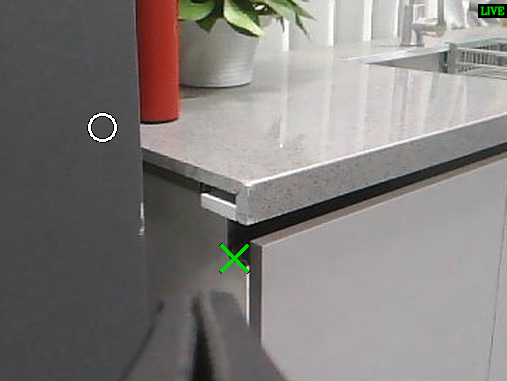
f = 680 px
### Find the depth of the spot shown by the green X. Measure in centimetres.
Around 69.3 centimetres.

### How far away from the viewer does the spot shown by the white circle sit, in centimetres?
The camera is 48.0 centimetres from the spot shown by the white circle.

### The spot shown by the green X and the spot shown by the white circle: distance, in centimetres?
They're about 25.7 centimetres apart.

